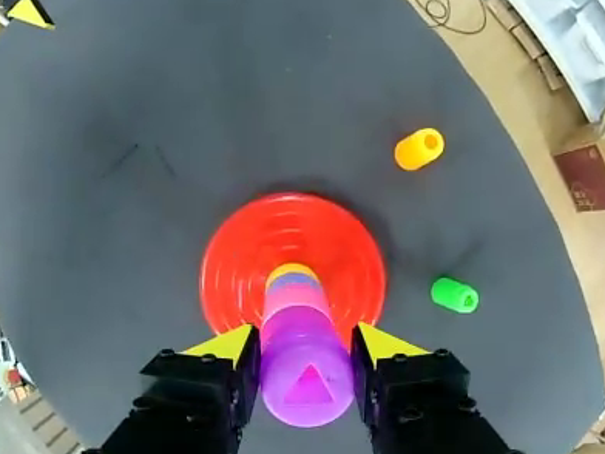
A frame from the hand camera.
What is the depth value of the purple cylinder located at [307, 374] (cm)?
It's roughly 10.6 cm from the lens.

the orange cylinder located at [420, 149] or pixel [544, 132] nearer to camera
I'd say the orange cylinder located at [420, 149].

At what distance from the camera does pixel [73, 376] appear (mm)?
Roughly 298 mm from the viewpoint.

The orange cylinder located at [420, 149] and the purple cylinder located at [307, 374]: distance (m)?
It's about 0.223 m.

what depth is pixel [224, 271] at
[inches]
About 11.0 in from the camera.

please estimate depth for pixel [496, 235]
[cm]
31.2 cm from the camera.

